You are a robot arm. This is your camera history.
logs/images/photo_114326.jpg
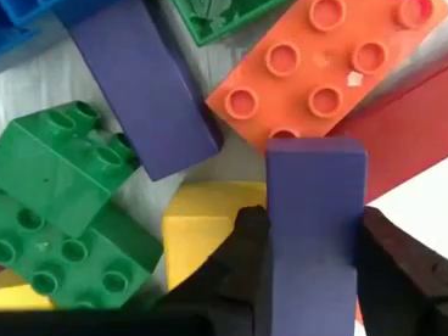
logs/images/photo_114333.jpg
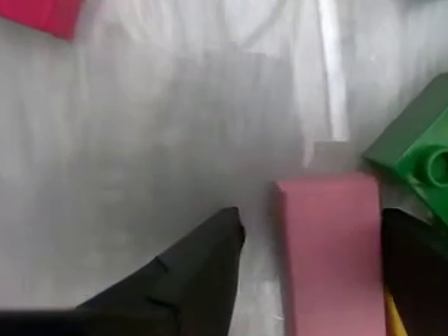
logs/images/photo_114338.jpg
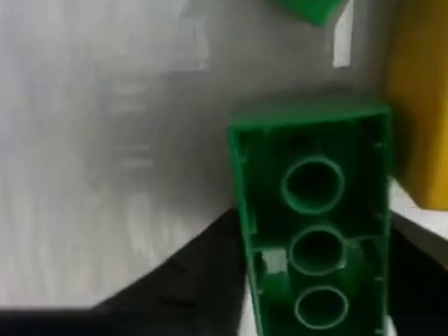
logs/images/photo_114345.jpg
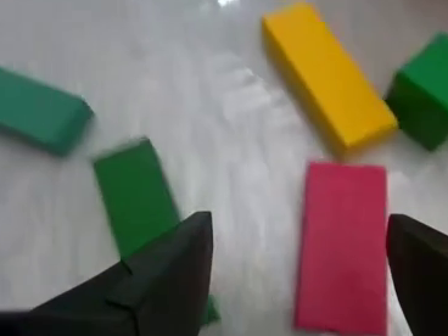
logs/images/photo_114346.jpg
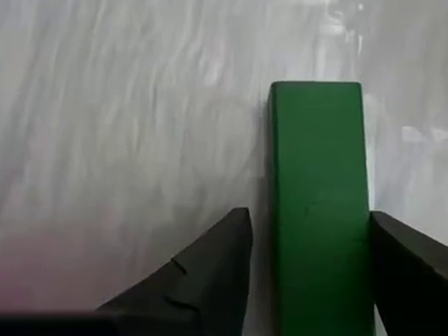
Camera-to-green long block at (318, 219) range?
Somewhere near 9.6 cm.
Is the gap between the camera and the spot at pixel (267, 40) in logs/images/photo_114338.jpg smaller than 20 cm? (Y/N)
Y
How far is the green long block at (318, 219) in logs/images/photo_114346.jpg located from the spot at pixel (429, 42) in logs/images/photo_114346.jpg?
6.8 cm
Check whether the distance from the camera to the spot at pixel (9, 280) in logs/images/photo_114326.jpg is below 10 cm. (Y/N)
N
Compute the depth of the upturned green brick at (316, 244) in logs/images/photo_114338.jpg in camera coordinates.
Maybe 8.5 cm.
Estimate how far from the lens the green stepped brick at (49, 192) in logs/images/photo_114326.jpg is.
Estimated at 11.0 cm.
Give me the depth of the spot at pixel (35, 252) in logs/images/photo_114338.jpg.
I'd estimate 11.5 cm.
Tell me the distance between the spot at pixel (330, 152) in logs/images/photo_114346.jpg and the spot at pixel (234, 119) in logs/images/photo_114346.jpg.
My estimate is 3.0 cm.
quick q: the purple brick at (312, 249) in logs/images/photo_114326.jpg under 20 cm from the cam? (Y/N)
Y
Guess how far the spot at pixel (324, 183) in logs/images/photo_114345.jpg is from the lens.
The camera is 14.7 cm from the spot at pixel (324, 183) in logs/images/photo_114345.jpg.
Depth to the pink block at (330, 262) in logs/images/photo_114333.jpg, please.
It's about 9.1 cm away.
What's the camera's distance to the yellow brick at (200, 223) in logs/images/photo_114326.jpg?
Looks like 10.8 cm.
